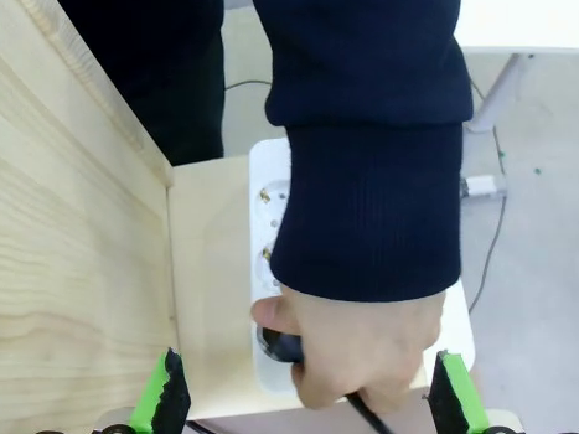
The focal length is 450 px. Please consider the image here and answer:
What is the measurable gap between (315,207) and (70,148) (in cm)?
11.4

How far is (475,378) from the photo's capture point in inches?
45.91

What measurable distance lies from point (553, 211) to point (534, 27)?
1035mm

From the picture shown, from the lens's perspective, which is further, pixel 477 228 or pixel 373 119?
pixel 477 228

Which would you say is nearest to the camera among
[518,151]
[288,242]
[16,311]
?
[16,311]

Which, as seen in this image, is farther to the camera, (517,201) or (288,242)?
(517,201)

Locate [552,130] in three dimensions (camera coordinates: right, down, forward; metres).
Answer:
(0.936, -0.318, 1.395)

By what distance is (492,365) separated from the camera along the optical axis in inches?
46.24

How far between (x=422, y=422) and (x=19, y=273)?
326 mm

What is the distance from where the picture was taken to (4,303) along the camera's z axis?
122 millimetres

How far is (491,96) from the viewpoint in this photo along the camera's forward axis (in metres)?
0.774

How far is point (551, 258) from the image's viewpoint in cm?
126.0

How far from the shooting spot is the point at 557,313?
120.8 cm

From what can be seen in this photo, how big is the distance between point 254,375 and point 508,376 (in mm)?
1146

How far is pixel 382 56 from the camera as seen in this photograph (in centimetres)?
15.2

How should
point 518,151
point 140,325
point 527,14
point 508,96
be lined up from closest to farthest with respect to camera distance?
point 140,325 → point 527,14 → point 508,96 → point 518,151

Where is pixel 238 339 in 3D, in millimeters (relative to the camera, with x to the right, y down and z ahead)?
(-37, 88, 313)

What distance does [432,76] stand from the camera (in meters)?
0.157

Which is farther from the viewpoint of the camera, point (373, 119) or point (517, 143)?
point (517, 143)

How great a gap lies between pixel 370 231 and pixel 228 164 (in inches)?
8.02

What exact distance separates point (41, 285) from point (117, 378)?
7.5 cm

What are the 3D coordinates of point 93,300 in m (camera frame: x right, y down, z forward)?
(-0.090, 0.038, 0.190)

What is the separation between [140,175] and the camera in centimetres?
28.5
